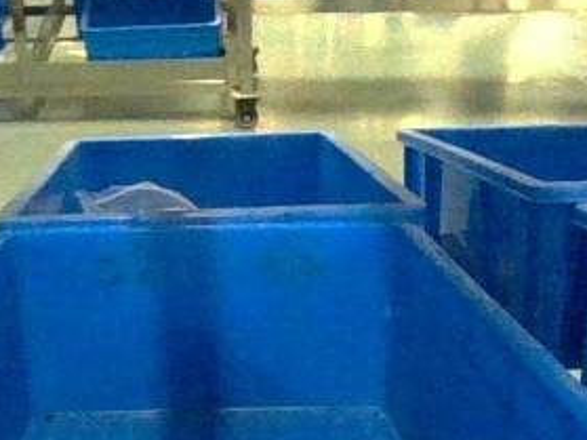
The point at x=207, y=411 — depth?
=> From the lens, the point at x=207, y=411 is about 68.9 centimeters away.
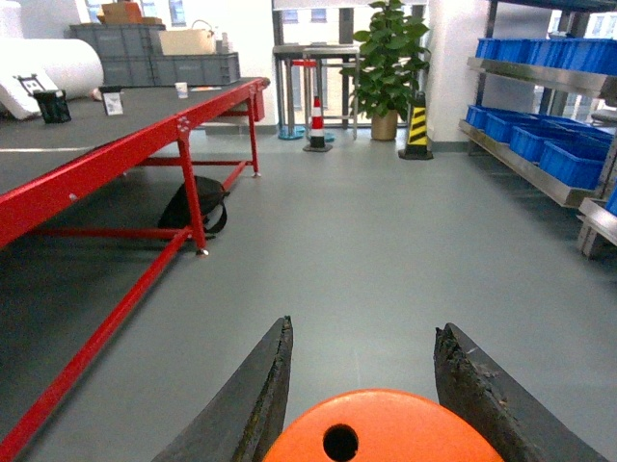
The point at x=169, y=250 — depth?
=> From the lens, the point at x=169, y=250 is about 197.9 centimeters away.
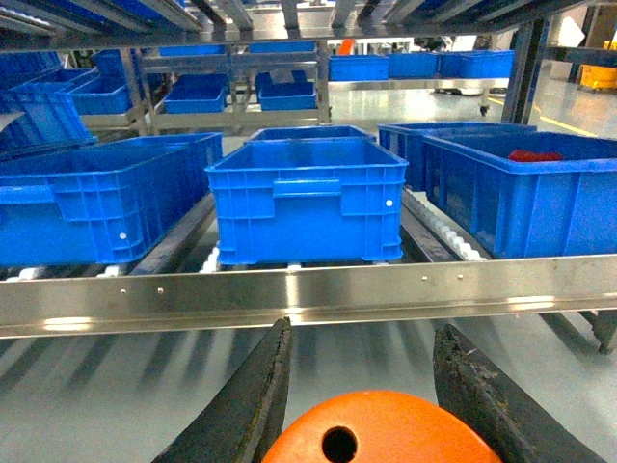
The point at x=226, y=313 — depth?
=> From the lens, the point at x=226, y=313 is about 61.2 centimeters away.
